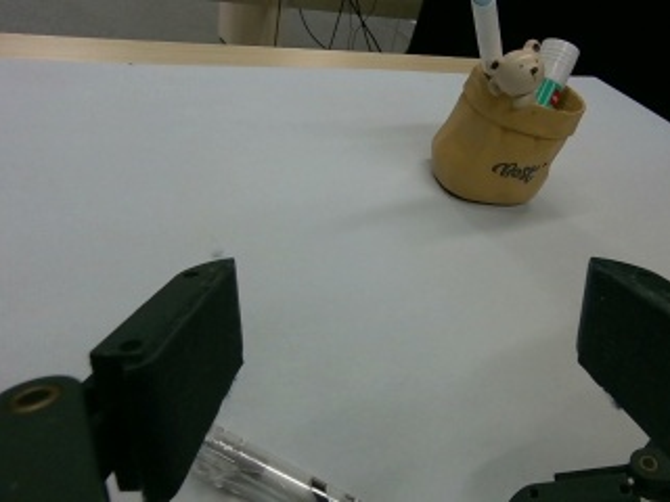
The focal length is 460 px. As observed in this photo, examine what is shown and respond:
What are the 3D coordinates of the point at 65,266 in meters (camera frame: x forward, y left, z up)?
(0.209, 0.117, -0.007)

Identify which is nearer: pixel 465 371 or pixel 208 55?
pixel 465 371

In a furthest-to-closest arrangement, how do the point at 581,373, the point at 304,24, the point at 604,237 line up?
the point at 304,24, the point at 604,237, the point at 581,373

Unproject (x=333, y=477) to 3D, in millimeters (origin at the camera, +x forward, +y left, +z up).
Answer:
(163, 0, -81)

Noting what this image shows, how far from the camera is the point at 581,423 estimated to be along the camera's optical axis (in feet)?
0.65

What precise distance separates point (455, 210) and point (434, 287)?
8.0cm

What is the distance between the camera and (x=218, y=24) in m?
2.19

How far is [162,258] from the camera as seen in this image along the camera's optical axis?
223 mm

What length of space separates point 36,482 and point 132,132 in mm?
280

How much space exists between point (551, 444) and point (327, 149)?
0.763 ft

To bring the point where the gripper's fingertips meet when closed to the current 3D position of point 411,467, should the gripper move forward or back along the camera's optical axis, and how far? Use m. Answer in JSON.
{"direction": "forward", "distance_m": 0.058}

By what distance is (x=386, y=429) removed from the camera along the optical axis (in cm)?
17.9

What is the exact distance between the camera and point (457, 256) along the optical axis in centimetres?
26.8

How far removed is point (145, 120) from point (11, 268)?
5.53 inches

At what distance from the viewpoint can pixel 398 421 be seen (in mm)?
183

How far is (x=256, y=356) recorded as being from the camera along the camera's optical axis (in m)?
0.19

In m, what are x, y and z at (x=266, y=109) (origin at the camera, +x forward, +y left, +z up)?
(0.353, 0.051, 0.108)

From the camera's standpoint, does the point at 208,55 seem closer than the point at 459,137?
No

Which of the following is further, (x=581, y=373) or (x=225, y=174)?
(x=225, y=174)

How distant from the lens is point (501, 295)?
25.0 centimetres

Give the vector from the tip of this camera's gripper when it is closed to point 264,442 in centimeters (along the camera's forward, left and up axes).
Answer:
(5.5, 4.5, -6.2)

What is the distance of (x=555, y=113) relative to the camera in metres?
0.27

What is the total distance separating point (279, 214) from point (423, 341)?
0.11 m

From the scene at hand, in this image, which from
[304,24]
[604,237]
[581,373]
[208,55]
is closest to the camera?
[581,373]

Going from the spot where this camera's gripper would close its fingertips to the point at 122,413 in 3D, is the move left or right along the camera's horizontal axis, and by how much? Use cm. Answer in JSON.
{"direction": "left", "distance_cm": 5.0}

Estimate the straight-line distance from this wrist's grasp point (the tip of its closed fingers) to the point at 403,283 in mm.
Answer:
131

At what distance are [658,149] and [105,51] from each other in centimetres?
55.4
